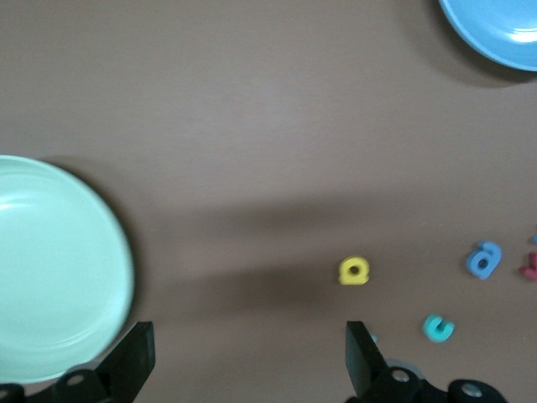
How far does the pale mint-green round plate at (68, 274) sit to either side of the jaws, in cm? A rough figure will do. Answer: Left by 18 cm
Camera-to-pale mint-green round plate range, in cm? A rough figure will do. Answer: 30 cm
